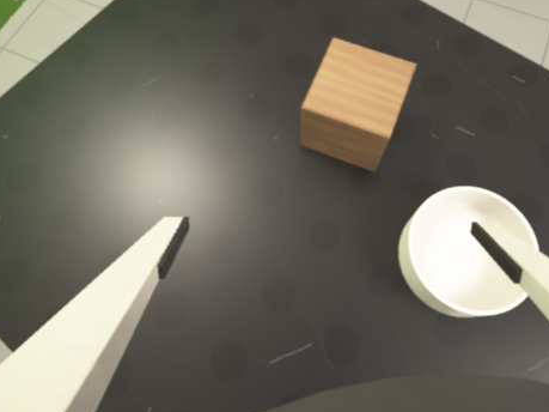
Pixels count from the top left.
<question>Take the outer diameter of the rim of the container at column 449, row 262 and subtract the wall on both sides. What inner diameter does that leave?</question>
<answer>0.060 m.</answer>
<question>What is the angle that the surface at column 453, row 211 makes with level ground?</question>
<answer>0°.</answer>
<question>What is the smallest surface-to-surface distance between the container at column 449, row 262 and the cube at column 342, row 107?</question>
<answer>0.033 m.</answer>
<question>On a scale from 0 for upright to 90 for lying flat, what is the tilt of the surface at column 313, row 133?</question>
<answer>0°.</answer>
